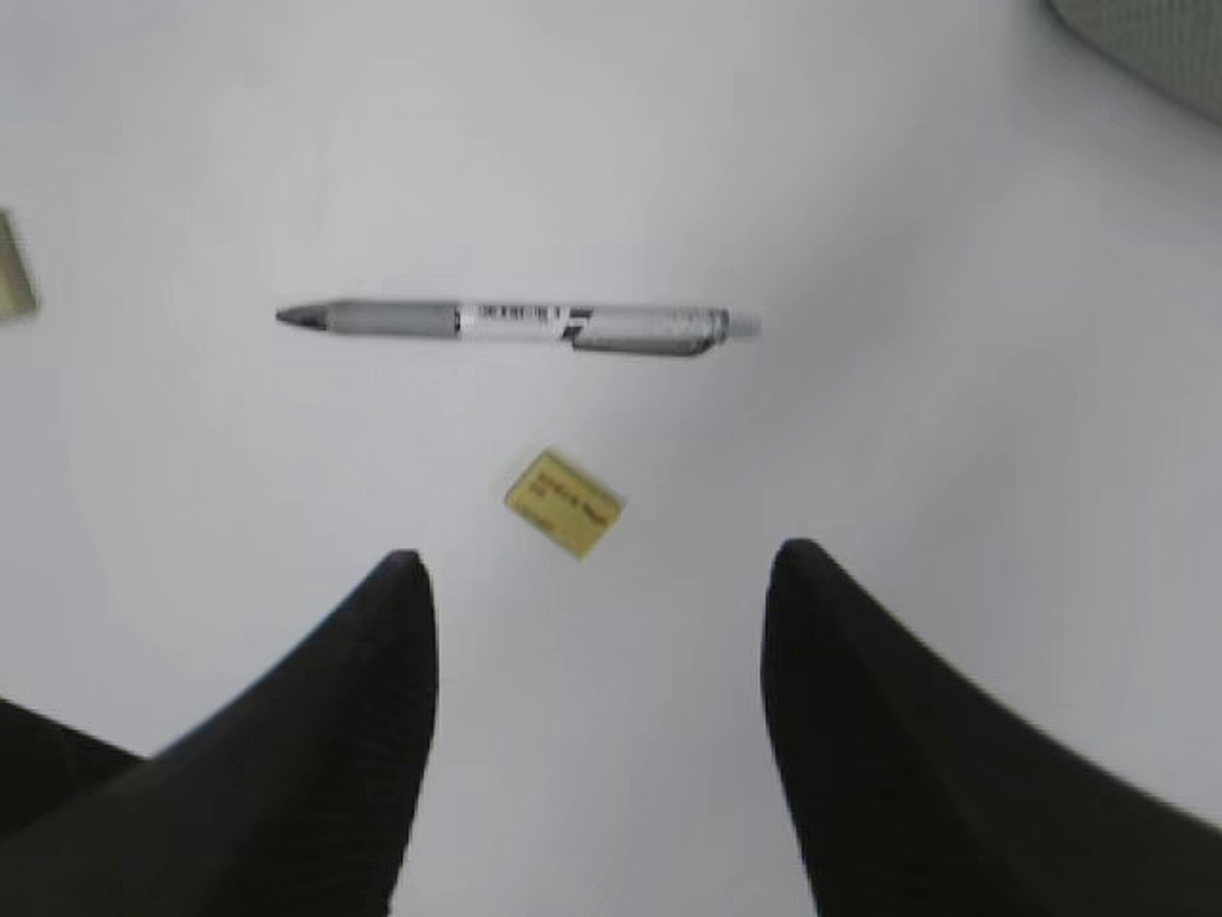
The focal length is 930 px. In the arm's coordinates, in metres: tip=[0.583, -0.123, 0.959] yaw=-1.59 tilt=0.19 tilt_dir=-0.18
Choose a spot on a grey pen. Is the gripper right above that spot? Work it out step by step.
Grey pen: pixel (518, 321)
Going straight down, the gripper lands at: (577, 366)
Error right in the image ~ -0.018 m
Error up in the image ~ 0.016 m
Image right, in the arm's axes = (cos(yaw), sin(yaw)) = (cos(-1.59), sin(-1.59)) = (-0.019, -1.000)
Image up, in the arm's axes = (-sin(yaw), cos(yaw)) = (1.000, -0.019)
Move = error right * image right + error up * image up = -0.018 * (-0.019, -1.000) + 0.016 * (1.000, -0.019) = (0.016, 0.018) m
Target = tip + move = (0.583, -0.123) + (0.016, 0.018) = (0.599, -0.105) m
Length of the move = sqrt(0.016**2 + 0.018**2) = 0.024 m
Lined up (within 0.02 m)? 0.024 >= 0.02, so no
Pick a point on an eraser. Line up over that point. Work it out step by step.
Eraser: pixel (568, 505)
Going straight down, the gripper lands at: (577, 366)
Error right in the image ~ -0.004 m
Error up in the image ~ -0.043 m
Image right, in the arm's axes = (cos(yaw), sin(yaw)) = (cos(-1.59), sin(-1.59)) = (-0.019, -1.000)
Image up, in the arm's axes = (-sin(yaw), cos(yaw)) = (1.000, -0.019)
Move = error right * image right + error up * image up = -0.004 * (-0.019, -1.000) + (-0.043) * (1.000, -0.019) = (-0.043, 0.005) m
Target = tip + move = (0.583, -0.123) + (-0.043, 0.005) = (0.540, -0.118) m
Length of the move = sqrt((-0.043)**2 + 0.005**2) = 0.043 m
Lined up before moving (within 0.02 m)? 0.043 >= 0.02, so no
